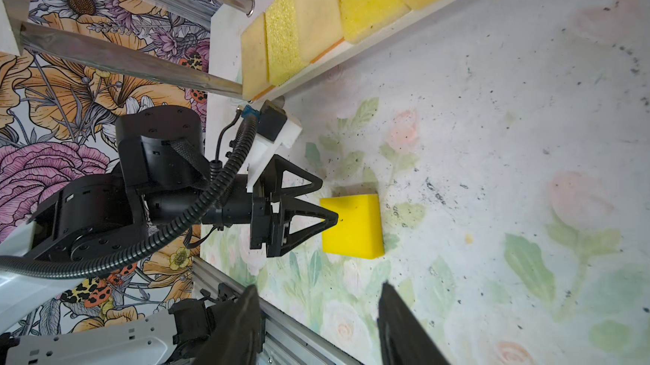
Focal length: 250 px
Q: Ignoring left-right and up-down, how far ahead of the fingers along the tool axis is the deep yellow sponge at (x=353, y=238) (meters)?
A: 0.174 m or so.
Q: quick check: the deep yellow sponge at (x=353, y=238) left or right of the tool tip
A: Right, I think.
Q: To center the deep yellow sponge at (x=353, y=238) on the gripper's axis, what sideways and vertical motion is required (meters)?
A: Move the gripper 0.042 m to the right and 0.144 m down.
